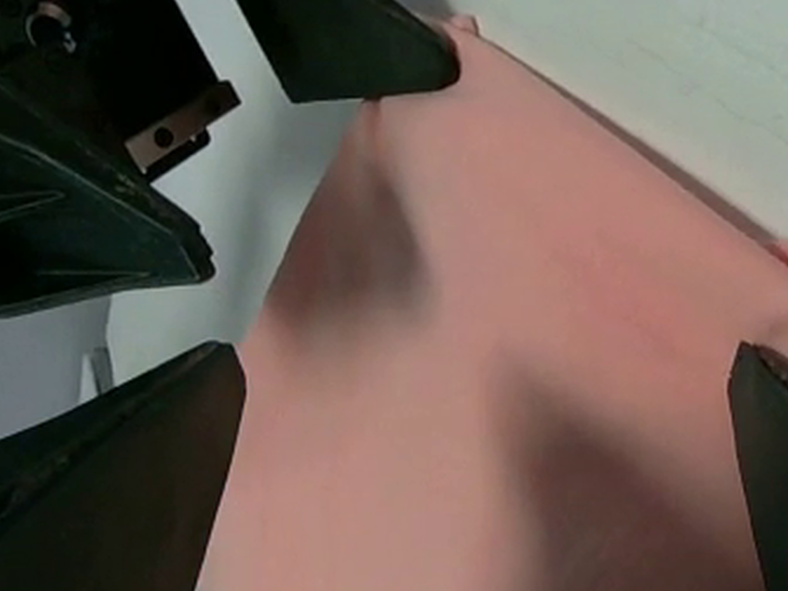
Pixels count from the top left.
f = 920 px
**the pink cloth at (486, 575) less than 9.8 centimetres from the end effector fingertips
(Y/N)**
Y

